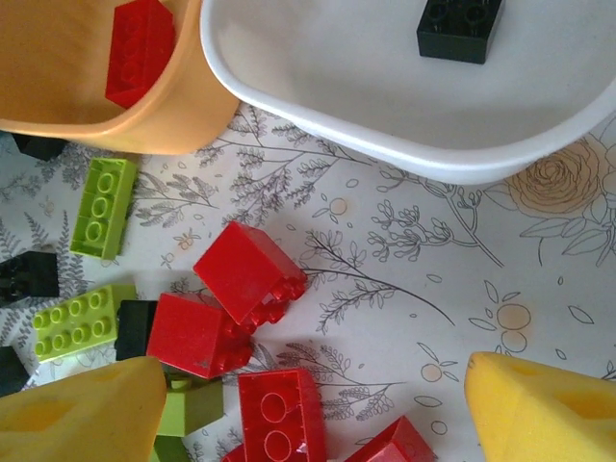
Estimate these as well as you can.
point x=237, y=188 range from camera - 22 cm
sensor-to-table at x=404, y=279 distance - 18 cm
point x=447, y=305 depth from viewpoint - 17 cm
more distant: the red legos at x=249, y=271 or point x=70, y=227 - point x=70, y=227
